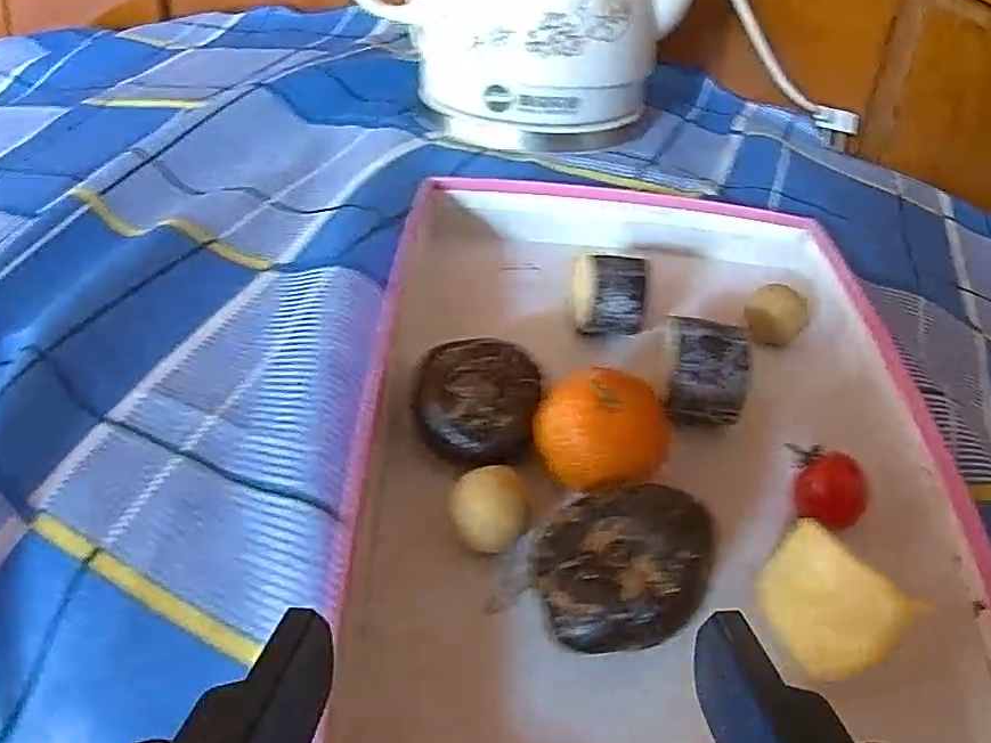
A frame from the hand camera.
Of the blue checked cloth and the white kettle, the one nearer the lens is the blue checked cloth.
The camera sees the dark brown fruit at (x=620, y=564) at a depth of 17 cm.
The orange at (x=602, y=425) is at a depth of 20 cm.
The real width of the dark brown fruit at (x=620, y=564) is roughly 5 cm.
